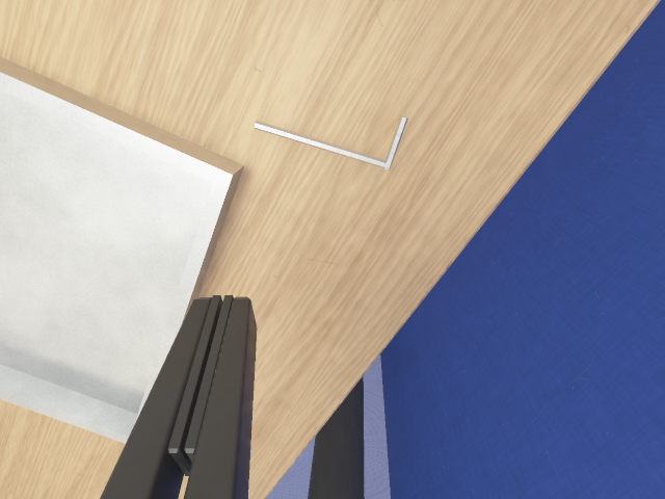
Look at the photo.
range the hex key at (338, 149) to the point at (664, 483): 402 millimetres
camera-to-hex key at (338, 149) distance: 176 millimetres
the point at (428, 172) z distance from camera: 181 millimetres
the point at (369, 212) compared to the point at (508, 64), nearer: The point at (508, 64)
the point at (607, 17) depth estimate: 153 millimetres
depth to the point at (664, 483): 339 millimetres
